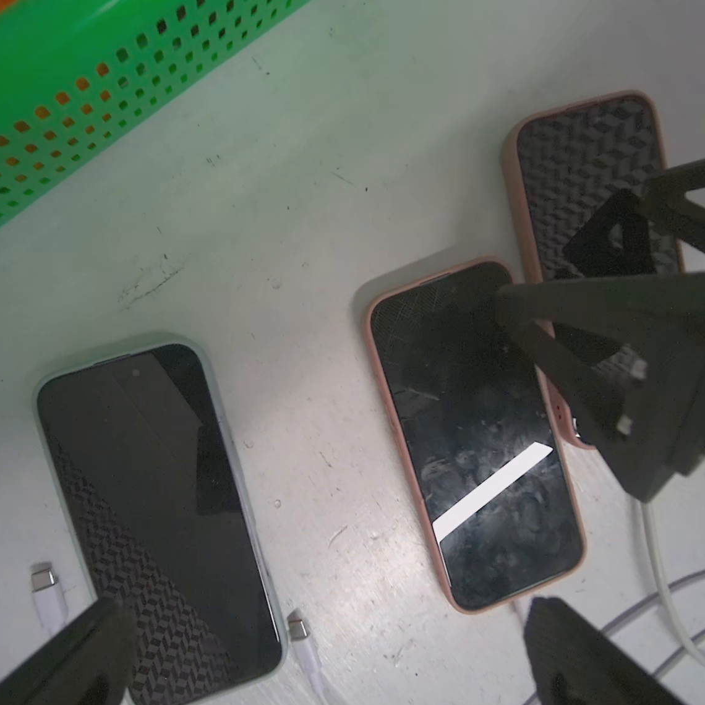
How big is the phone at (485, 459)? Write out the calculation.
Actual size ~ 14.7 cm
Endpoints: (429, 278), (526, 592)
Size in the image = sqrt((526 - 429)**2 + (592 - 278)**2) = 329 px
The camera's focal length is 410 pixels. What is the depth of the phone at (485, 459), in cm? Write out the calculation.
Depth = focal length * actual size / size in the image = 410 * 14.7 / 329 = 18.3 cm
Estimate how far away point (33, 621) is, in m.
0.187
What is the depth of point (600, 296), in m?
0.131
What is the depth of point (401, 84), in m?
0.195
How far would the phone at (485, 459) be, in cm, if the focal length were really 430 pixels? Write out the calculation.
Depth = focal length * actual size / size in the image = 430 * 14.7 / 329 = 19.2 cm
